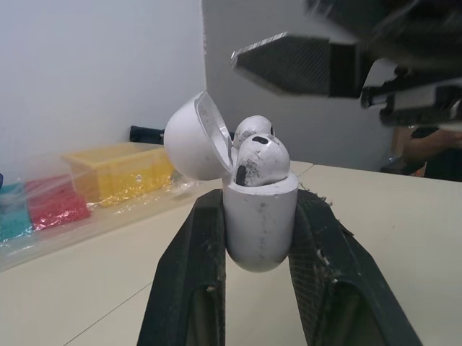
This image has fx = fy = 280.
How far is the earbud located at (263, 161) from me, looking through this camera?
0.07 meters
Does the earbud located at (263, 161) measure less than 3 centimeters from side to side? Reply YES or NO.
YES
